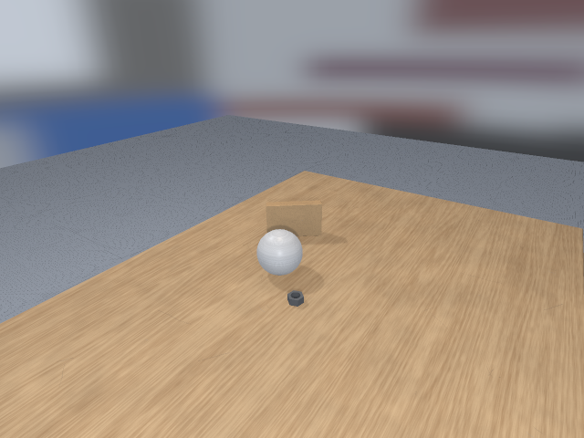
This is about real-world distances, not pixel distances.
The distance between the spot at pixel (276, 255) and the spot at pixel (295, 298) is 6.5 cm.
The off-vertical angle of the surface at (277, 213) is 0°.
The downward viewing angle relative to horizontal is 26°.
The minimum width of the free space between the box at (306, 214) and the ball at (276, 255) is 7.2 cm.
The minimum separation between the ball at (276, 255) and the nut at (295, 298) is 3.4 cm.
